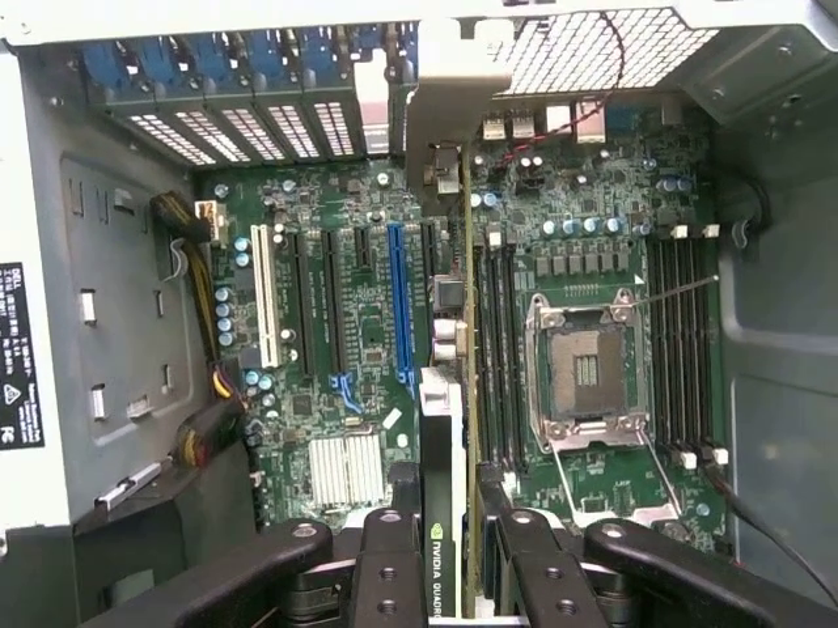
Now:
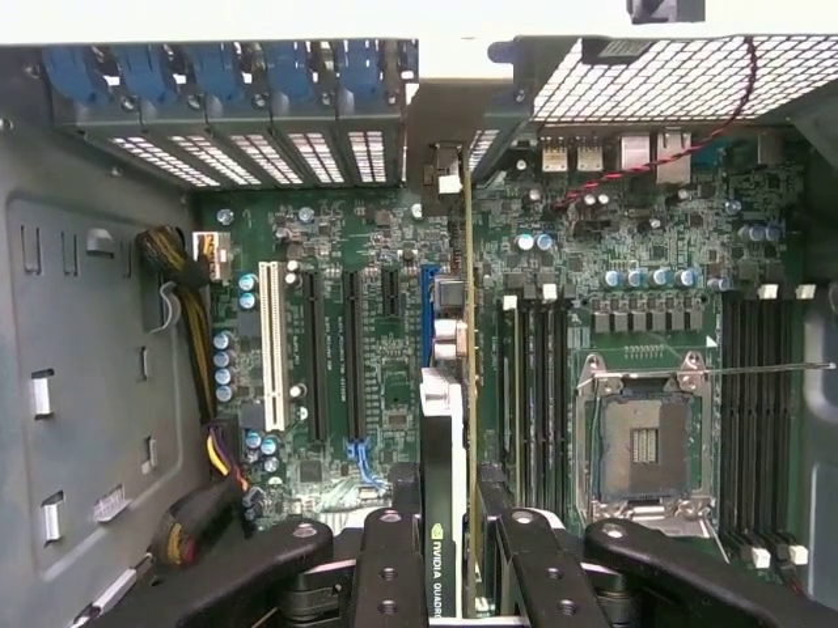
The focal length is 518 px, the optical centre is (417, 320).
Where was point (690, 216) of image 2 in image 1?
[614, 173]
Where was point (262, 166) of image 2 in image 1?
[250, 142]
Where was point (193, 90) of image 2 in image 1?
[193, 75]
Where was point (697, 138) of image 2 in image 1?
[609, 105]
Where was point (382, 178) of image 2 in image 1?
[351, 152]
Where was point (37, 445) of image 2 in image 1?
[86, 343]
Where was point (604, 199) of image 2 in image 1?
[538, 161]
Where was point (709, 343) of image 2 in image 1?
[637, 281]
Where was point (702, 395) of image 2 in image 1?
[633, 326]
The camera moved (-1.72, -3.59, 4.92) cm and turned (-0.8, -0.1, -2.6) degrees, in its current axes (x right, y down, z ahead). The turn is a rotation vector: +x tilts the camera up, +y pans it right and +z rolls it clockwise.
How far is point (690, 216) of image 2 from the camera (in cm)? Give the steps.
In image 1: (614, 173)
Lens distortion: small
Without the rotation = (614, 173) rotated by (0.8, 0.1, 2.6) degrees = (622, 174)
Parallax in x = 622 - 690 = -68 px
Pixels from centre = 622 - 417 = 205 px
Depth = (focal length × move right - pixels from centre × move ahead) / parallax = (518 × (-1.72) - 205 × 4.92) / (-68) = (-890.96 - 1008.6) / (-68) = -1899.56 / (-68) = 27.9 cm
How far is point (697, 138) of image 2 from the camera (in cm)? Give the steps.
In image 1: (609, 105)
Lens distortion: small
Without the rotation = (609, 105) rotated by (0.8, 0.1, 2.6) degrees = (621, 105)
Parallax in x = 621 - 697 = -76 px
Pixels from centre = 621 - 417 = 204 px
Depth = (focal length × move right - pixels from centre × move ahead) / parallax = (518 × (-1.72) - 204 × 4.92) / (-76) = (-890.96 - 1003.68) / (-76) = -1894.64 / (-76) = 24.9 cm
